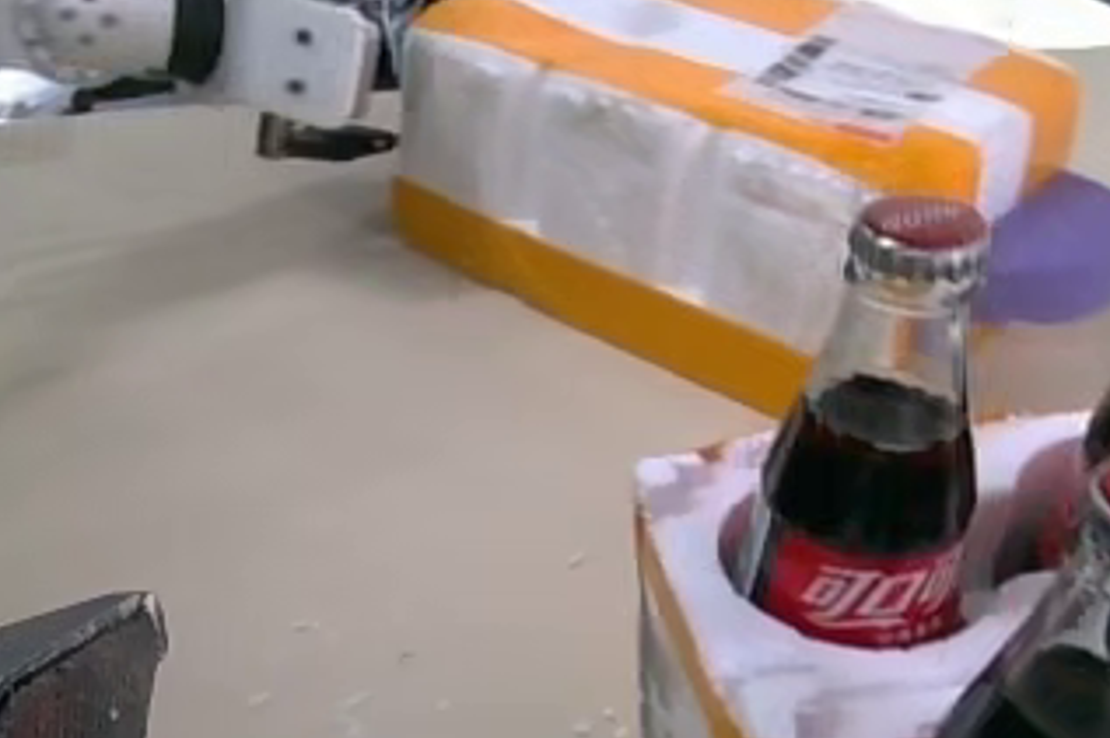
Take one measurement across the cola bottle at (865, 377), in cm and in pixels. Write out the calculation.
Actual span ~ 9.6 cm
Edges: (834, 643), (886, 202)
Span in pixels = sqrt((886 - 834)**2 + (643 - 202)**2) = 444 px
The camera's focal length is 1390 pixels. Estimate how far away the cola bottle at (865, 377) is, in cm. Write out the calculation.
Distance from the camera = focal length * actual span / span in pixels = 1390 * 9.6 / 444 = 30.1 cm
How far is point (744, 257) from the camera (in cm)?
52.2
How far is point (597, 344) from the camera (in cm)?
59.7
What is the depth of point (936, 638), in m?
0.315
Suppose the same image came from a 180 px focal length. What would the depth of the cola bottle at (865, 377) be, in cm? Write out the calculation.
Distance from the camera = focal length * actual span / span in pixels = 180 * 9.6 / 444 = 3.9 cm
